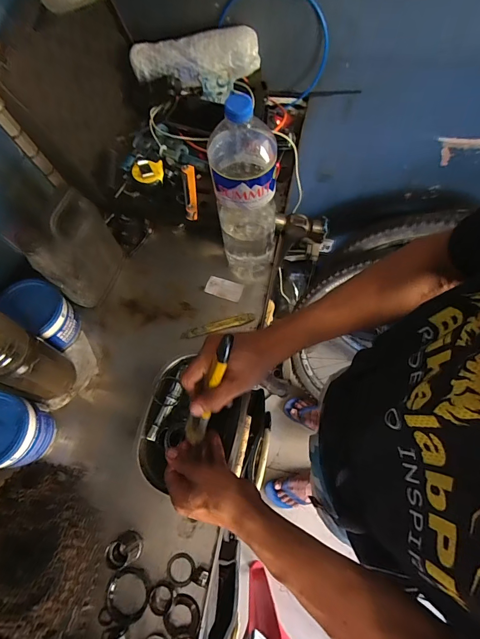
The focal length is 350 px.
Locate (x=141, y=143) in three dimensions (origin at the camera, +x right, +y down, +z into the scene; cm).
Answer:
(-19.7, -35.4, 70.0)

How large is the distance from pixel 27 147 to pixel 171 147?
0.864 feet

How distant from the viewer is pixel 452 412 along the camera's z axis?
0.24m

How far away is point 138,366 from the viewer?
0.61m

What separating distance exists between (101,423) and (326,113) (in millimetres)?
840

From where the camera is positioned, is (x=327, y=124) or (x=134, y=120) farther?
(x=327, y=124)

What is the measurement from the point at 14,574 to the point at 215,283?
20.20 inches

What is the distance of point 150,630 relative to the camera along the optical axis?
1.542 ft

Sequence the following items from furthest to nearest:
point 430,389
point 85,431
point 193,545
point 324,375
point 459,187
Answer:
point 324,375 > point 459,187 > point 85,431 > point 193,545 > point 430,389

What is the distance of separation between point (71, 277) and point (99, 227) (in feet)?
0.32

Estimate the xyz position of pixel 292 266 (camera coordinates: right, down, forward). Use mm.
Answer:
(194, -195, 1278)

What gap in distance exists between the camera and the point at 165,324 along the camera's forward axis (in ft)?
2.05

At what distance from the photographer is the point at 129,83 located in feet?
2.28

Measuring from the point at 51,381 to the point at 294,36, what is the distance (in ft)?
2.57

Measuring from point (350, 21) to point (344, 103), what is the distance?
183mm

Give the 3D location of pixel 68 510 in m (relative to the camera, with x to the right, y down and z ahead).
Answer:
(-0.249, 0.278, 0.507)

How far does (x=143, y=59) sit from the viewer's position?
26.50 inches

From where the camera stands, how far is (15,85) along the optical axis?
0.52 metres

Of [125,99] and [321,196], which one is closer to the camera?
[125,99]

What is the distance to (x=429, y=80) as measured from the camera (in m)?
0.74

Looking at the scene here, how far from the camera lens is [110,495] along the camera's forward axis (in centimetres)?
52.7

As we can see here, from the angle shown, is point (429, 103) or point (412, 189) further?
point (412, 189)

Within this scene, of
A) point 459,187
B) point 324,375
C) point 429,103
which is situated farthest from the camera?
point 324,375
